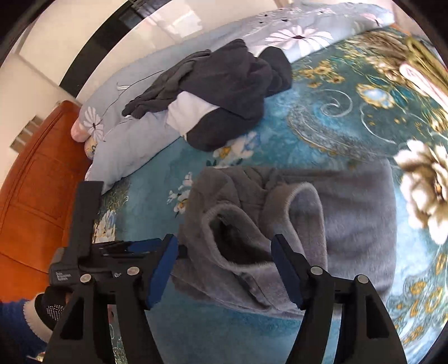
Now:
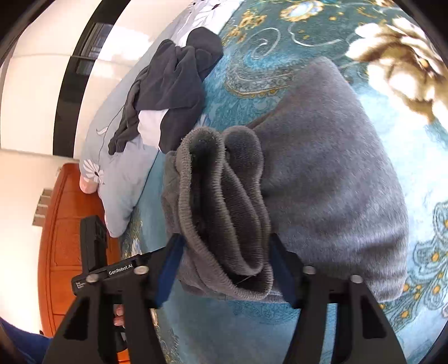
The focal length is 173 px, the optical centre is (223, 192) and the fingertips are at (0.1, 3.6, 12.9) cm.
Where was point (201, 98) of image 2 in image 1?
[259, 116]
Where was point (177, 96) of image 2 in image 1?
[239, 102]
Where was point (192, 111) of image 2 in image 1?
[245, 123]
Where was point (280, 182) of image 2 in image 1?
[334, 234]
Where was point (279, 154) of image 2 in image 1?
[336, 212]
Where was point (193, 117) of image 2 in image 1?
[242, 129]
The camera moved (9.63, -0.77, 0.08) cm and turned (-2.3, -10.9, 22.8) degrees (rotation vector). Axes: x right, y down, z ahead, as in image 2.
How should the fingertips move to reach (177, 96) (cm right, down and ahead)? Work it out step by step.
In image 1: (239, 102)
Lens distortion: too large to triangulate
Estimated depth ≈ 27.1 cm
Right of the camera ≈ -8.5 cm
Down from the camera ≈ -17.6 cm
From the fingertips = (right, down, depth) − fingertips = (-8.5, -17.6, 27.1) − (0.1, 3.6, 12.9) = (-8.6, -21.2, 14.2) cm
Between the fingers? no
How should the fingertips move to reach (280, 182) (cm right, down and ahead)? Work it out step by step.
In image 1: (334, 234)
Lens distortion: too large to triangulate
Estimated depth ≈ 11.2 cm
Right of the camera ≈ 3.9 cm
Down from the camera ≈ -0.7 cm
From the fingertips = (right, down, depth) − fingertips = (3.9, -0.7, 11.2) − (0.1, 3.6, 12.9) = (3.8, -4.3, -1.7) cm
Between the fingers? no
